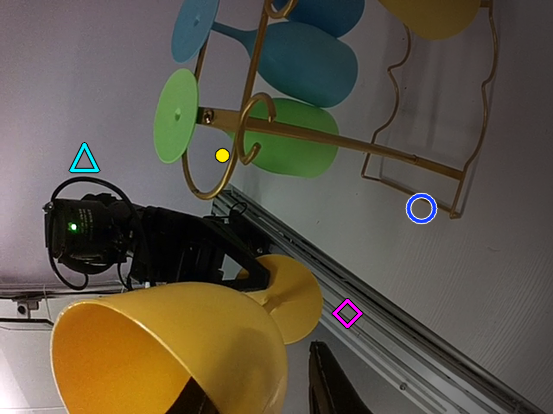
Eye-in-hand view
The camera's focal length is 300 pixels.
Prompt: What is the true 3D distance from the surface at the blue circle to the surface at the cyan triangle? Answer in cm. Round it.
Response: ~74 cm

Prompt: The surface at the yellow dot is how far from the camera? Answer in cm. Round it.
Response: 85 cm, roughly.

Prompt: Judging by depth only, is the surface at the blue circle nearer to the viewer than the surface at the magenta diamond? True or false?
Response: True

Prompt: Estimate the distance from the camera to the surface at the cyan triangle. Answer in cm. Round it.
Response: About 64 cm from the camera.

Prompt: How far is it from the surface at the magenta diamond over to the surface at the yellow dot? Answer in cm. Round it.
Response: They're about 57 cm apart.

